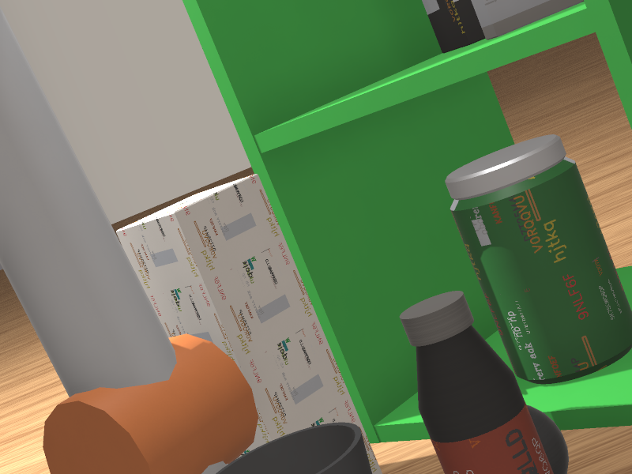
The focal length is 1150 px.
- Checking: how far is the bottle at x=469, y=394 from the jar at x=541, y=261 in millimeters? Digits only.
= 237
- From where this photo was taken, how far away is the spot at pixel x=358, y=329 in millimeters? Digits only.
= 804
- I'd like the distance from the camera to the spot at pixel x=509, y=107. (Unit: millimeters) Digits only.
= 2902
